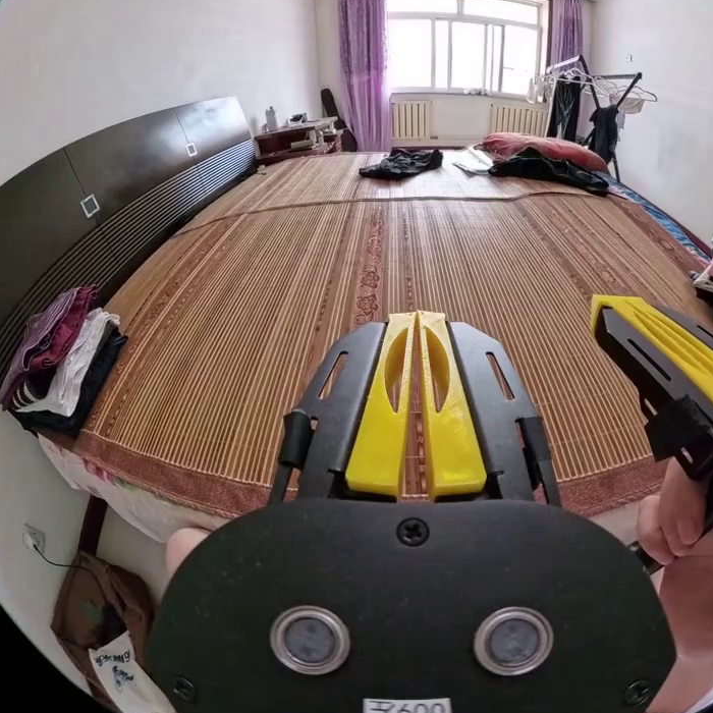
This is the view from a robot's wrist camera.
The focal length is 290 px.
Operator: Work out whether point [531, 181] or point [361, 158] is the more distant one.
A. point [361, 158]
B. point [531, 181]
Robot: A
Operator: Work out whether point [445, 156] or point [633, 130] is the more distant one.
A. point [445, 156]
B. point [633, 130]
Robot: B
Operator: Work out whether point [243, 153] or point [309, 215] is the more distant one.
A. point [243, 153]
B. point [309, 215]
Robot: A
